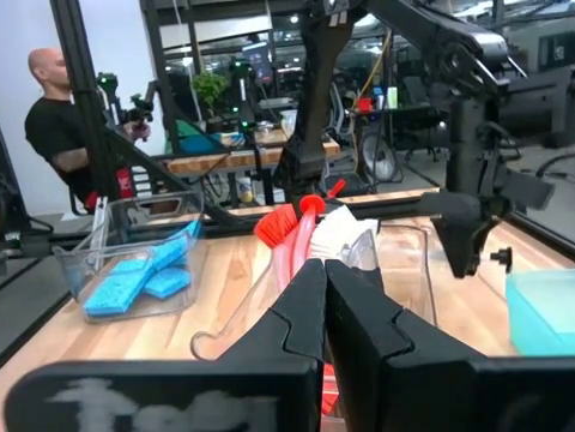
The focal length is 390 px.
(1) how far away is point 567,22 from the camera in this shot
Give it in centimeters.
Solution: approximately 405.0 cm
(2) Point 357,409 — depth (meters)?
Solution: approximately 0.074 m
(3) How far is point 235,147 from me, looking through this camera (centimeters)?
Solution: approximately 187.7 cm
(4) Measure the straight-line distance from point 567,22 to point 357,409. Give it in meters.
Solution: approximately 5.389 m
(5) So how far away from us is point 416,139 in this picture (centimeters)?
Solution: approximately 434.8 cm
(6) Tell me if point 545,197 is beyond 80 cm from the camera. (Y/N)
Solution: N
